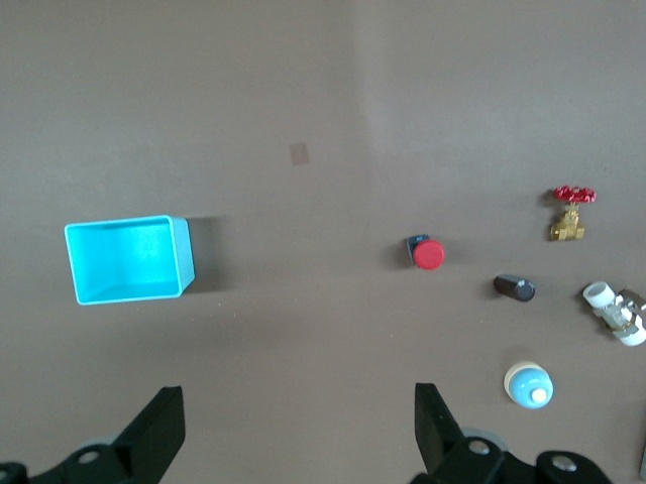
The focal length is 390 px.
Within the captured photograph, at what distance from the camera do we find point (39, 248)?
583mm

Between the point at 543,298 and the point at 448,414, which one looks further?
the point at 543,298

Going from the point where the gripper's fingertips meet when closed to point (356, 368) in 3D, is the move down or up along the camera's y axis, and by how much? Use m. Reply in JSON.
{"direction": "down", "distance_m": 0.124}

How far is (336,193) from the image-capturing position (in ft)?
1.84

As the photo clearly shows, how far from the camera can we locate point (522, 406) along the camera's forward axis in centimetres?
59.4

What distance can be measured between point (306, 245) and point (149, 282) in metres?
0.24

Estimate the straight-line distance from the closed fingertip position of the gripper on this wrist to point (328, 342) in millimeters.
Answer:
433

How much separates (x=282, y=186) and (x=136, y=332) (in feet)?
1.04

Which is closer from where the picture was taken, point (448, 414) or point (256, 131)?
point (448, 414)

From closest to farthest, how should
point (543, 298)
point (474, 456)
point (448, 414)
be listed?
point (474, 456) → point (448, 414) → point (543, 298)

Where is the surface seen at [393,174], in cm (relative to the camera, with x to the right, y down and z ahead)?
(9.5, -10.1, 55.4)

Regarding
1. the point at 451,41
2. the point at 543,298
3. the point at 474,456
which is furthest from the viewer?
the point at 543,298

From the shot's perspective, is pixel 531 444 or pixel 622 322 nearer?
pixel 622 322

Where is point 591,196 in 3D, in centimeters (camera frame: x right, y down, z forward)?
(35.5, -6.7, 51.8)

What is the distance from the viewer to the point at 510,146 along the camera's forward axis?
544 mm

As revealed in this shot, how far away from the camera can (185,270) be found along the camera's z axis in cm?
53.9

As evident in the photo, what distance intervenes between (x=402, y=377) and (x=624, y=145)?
1.496 ft

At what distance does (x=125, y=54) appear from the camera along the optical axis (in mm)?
543

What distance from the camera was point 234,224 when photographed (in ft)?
1.87

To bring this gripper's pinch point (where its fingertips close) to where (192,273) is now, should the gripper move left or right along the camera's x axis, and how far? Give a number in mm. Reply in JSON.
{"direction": "left", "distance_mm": 185}

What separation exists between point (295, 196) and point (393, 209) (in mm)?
141

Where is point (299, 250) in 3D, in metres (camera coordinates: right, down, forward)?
(-0.039, 0.006, 0.572)

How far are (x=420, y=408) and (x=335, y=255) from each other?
0.43m

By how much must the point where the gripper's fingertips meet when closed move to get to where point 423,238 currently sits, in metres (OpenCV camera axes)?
(0.143, -0.073, 0.372)

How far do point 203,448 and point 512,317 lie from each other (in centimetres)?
52.0

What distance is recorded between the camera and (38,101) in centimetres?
55.5

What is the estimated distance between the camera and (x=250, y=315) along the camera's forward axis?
1.928 feet
